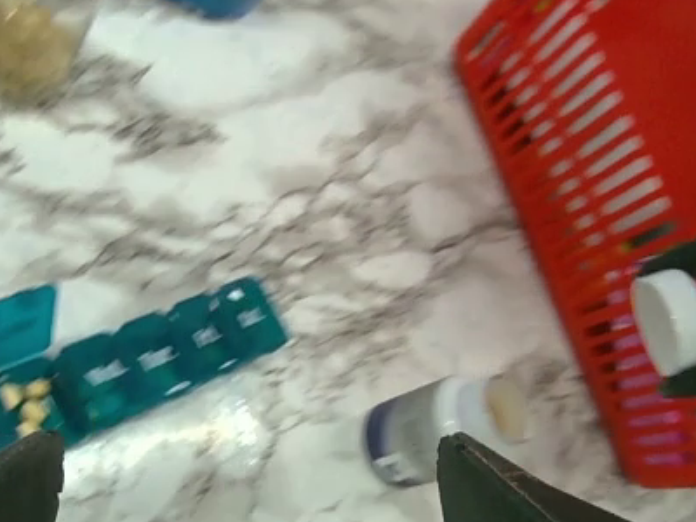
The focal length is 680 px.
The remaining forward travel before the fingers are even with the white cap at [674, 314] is eight centimetres.
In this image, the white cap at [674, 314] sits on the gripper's right.
